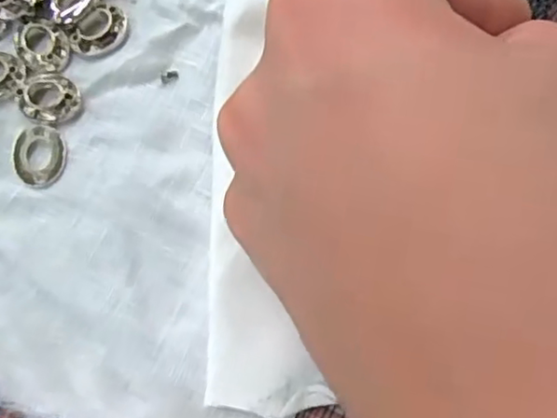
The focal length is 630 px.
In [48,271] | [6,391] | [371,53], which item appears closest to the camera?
[371,53]

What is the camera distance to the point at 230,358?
15.4cm

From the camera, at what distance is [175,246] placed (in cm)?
16.6

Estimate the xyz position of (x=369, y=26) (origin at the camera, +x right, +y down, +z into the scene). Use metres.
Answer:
(0.014, -0.028, 0.097)

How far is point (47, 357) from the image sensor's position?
0.513ft

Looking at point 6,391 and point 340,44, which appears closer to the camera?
point 340,44

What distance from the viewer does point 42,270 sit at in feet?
0.540

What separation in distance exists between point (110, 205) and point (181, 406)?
0.180 ft

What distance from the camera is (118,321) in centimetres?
16.3

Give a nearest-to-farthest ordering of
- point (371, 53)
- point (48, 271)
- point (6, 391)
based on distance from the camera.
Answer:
1. point (371, 53)
2. point (6, 391)
3. point (48, 271)

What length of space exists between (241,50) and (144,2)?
0.037 meters

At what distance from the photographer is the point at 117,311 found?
0.535 ft

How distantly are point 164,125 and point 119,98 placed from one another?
0.015 meters

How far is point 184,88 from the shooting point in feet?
0.579

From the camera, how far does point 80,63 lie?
177 millimetres

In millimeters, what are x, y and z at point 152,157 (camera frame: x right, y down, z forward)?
(-34, -14, 172)

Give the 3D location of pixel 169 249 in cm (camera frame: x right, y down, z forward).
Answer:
(-2.9, 1.1, 16.6)

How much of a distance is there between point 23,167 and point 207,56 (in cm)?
5.8

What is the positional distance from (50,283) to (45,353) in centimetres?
1.8

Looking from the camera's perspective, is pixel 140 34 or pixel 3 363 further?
pixel 140 34

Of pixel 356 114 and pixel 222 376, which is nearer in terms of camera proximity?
pixel 356 114

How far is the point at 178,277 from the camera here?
0.540 feet

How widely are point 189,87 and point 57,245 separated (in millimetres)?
56
